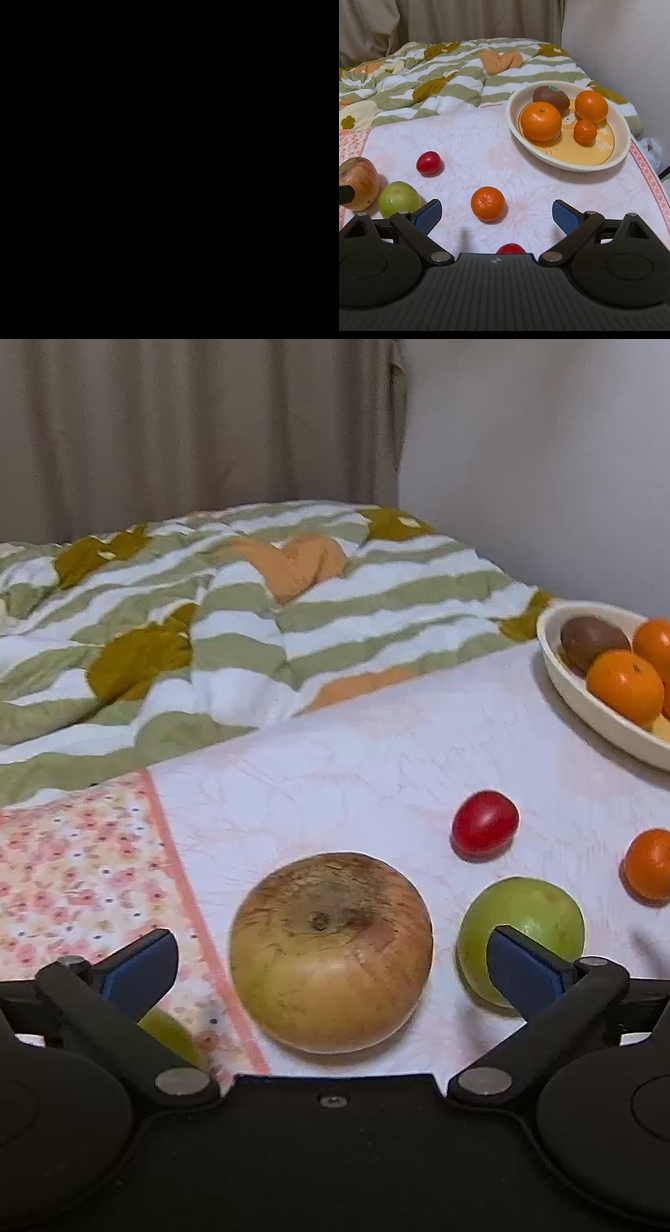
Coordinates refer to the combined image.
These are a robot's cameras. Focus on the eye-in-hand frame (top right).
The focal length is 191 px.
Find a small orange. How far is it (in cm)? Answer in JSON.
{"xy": [487, 203], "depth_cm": 19.0}
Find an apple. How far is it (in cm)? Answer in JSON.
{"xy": [357, 186], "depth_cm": 17.8}
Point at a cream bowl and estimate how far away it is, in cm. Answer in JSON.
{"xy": [618, 142], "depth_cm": 25.4}
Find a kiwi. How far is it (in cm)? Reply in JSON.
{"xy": [551, 97], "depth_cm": 28.1}
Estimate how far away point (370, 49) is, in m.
0.959
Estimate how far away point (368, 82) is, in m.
0.752
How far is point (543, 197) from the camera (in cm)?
22.3
